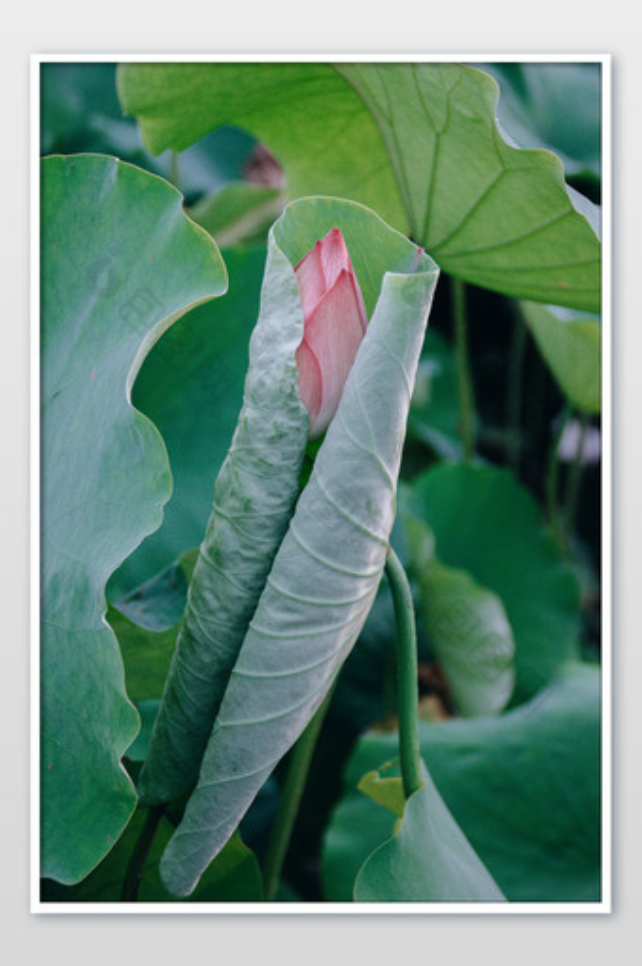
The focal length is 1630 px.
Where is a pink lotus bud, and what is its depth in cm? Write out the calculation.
Pixel: (327, 327)
Edges: (320, 434), (333, 229)
Apparent span = √((333 − 320)² + (434 − 229)²) = 205 px
True span ≈ 10.0 cm
Distance from the camera = focal length × true span ÷ apparent span = 1630 × 10.0 ÷ 205 = 79.5 cm
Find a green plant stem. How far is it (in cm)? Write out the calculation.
Pixel: (406, 674)
Edges: (391, 548), (412, 793)
Apparent span = √((412 − 391)² + (793 − 548)²) = 246 px
True span ≈ 12.7 cm
Distance from the camera = focal length × true span ÷ apparent span = 1630 × 12.7 ÷ 246 = 84.2 cm
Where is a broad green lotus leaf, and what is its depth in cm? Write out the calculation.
Pixel: (99, 472)
Edges: (70, 880), (116, 161)
Apparent span = √((116 − 70)² + (880 − 161)²) = 720 px
True span ≈ 38.4 cm
Distance from the camera = focal length × true span ÷ apparent span = 1630 × 38.4 ÷ 720 = 86.9 cm
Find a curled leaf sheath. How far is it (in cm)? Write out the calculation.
Pixel: (314, 583)
Edges: (178, 895), (433, 266)
Apparent span = √((433 − 178)² + (895 − 266)²) = 679 px
True span ≈ 32.4 cm
Distance from the camera = focal length × true span ÷ apparent span = 1630 × 32.4 ÷ 679 = 77.8 cm
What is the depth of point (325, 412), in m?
0.792
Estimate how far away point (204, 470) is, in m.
1.058
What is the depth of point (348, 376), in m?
0.794
